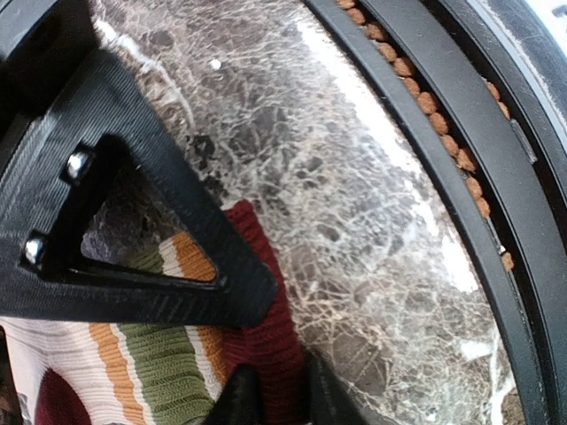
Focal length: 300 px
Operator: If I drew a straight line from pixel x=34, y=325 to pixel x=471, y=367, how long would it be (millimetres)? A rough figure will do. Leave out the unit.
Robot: 214
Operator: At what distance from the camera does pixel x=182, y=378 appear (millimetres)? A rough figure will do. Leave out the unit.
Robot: 106
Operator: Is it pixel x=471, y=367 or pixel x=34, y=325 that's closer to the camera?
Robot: pixel x=471, y=367
